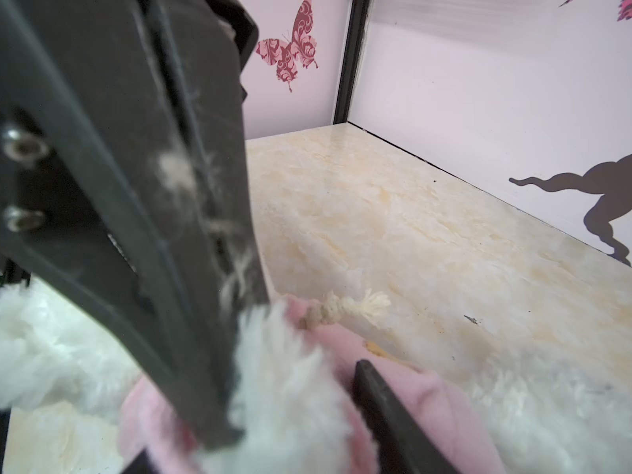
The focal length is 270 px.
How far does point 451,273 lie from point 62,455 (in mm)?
418

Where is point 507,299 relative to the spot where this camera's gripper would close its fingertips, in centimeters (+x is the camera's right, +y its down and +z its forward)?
(24.0, 2.3, 25.6)

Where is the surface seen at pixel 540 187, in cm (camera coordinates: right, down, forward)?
(39.7, -8.5, 52.0)

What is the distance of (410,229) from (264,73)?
0.484 metres

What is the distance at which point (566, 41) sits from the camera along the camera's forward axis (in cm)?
44.6

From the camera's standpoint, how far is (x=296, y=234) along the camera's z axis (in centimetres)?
38.4

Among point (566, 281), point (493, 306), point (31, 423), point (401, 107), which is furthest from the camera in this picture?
point (401, 107)

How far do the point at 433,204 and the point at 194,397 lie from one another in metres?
0.504

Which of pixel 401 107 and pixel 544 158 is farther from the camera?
pixel 401 107

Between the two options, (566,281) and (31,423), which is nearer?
(31,423)

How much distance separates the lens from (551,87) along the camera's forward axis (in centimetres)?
47.3

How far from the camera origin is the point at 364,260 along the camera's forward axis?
1.201 feet

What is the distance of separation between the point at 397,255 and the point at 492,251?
0.148 m

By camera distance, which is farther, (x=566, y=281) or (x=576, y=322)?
(x=566, y=281)

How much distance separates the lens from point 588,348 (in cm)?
31.9

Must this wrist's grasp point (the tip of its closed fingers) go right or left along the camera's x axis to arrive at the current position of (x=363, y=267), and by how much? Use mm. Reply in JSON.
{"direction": "right", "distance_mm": 71}

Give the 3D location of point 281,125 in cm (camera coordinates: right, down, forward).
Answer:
(-9.9, -28.9, 71.2)

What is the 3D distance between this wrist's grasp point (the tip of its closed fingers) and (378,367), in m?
0.034

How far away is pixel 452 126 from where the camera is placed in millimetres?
598

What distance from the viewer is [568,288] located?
15.11 inches

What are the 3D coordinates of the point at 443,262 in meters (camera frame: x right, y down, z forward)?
(0.170, 0.031, 0.385)

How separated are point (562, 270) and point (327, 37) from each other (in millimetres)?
654

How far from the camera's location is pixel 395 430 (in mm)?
68

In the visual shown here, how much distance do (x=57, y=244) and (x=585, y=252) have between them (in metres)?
0.605

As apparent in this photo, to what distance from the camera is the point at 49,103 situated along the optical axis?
35 millimetres

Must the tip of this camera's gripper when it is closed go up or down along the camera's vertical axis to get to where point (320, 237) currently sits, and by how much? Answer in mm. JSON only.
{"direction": "up", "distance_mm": 46}

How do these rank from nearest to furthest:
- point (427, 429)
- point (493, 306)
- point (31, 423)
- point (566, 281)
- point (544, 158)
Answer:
point (427, 429)
point (31, 423)
point (493, 306)
point (566, 281)
point (544, 158)
